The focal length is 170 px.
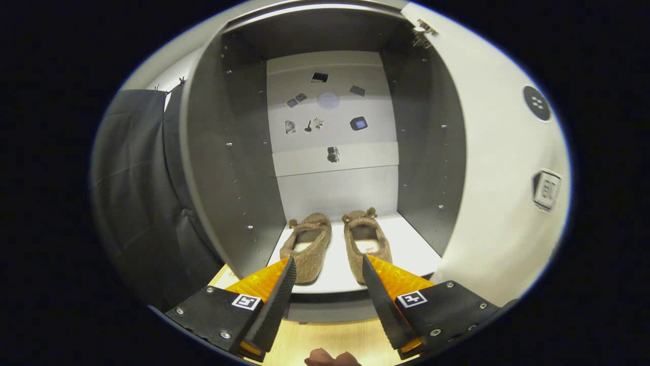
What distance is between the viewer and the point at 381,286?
0.089 meters

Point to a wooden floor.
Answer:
(325, 340)

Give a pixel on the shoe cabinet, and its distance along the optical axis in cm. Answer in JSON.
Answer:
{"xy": [243, 168], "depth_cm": 28.1}

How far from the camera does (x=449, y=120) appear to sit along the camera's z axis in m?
0.191

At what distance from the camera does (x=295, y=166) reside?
0.440 meters

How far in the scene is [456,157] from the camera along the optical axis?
0.200 metres

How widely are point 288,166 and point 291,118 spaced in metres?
0.154

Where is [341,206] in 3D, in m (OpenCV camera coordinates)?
(0.034, 0.056, 0.476)

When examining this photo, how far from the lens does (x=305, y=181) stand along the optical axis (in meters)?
0.454

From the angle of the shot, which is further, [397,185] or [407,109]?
[397,185]

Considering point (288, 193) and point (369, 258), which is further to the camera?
point (288, 193)

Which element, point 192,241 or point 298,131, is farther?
point 192,241

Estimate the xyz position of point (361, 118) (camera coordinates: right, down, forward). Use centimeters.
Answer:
(8.6, -22.1, 40.9)

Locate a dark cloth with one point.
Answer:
[137, 203]

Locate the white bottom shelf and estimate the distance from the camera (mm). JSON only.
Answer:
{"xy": [411, 249], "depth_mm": 292}

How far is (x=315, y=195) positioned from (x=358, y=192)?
0.122m

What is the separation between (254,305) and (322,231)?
26.3 cm

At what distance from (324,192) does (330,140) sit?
164mm

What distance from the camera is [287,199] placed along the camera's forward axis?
468 millimetres

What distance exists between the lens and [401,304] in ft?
0.199

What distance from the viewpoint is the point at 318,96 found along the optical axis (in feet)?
1.279
